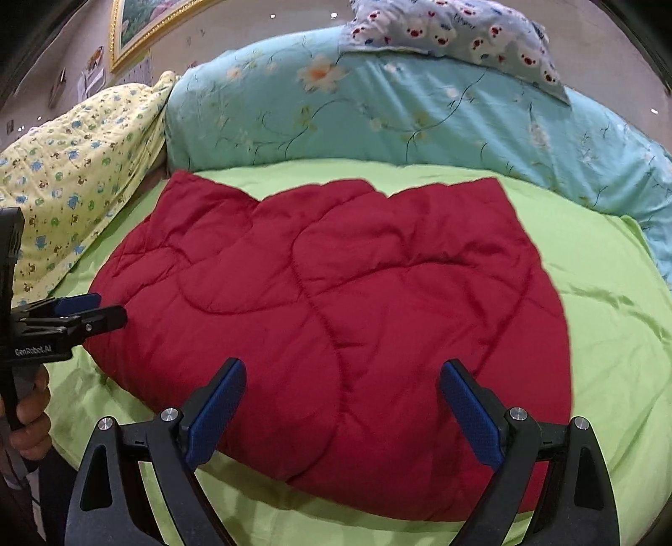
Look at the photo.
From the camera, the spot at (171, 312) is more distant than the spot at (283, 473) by 5.6 cm.
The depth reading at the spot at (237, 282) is 18.2 cm.
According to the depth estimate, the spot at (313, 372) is 13.2 cm from the camera.
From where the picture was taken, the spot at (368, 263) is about 18.0 cm away.
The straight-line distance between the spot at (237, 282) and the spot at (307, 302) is 6.0 cm.
